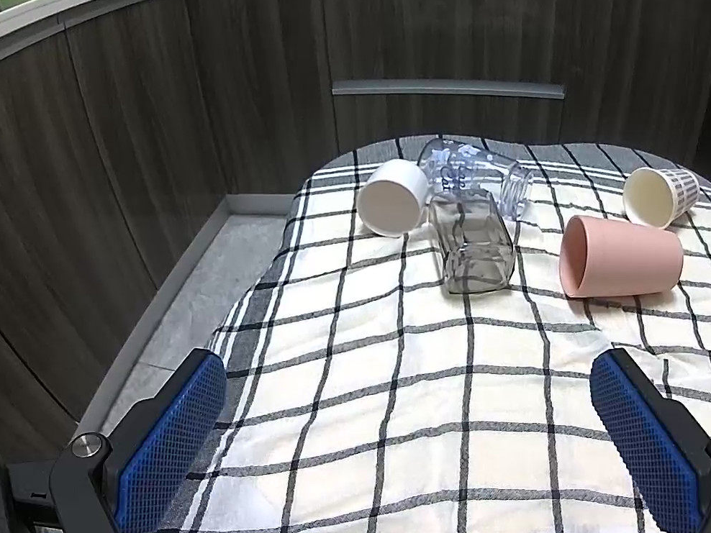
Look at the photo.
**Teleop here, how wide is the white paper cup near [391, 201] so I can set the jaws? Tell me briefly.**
Just about 2.7 inches.

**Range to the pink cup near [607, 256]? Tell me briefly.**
Around 13.9 inches.

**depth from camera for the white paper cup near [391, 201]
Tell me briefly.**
Roughly 17.9 inches.

